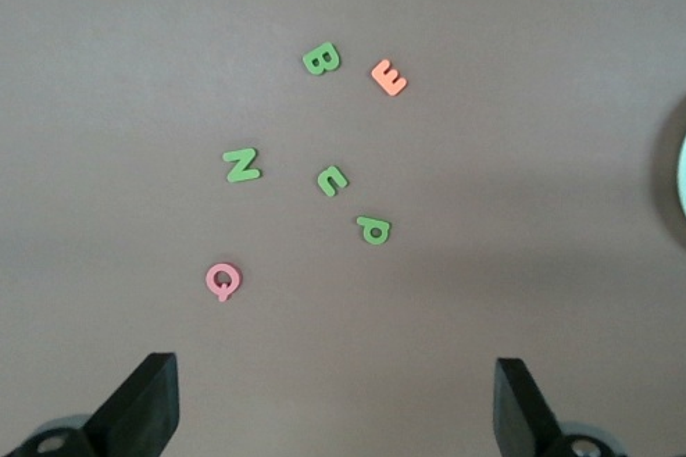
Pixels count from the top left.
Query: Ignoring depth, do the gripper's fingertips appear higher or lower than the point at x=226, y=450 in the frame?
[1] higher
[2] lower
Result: 1
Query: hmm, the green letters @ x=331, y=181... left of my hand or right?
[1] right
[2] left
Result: 2
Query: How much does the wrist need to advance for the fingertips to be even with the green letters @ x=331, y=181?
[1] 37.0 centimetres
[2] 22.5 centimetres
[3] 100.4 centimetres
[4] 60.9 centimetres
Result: 1
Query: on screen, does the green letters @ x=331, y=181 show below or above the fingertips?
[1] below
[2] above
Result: 2
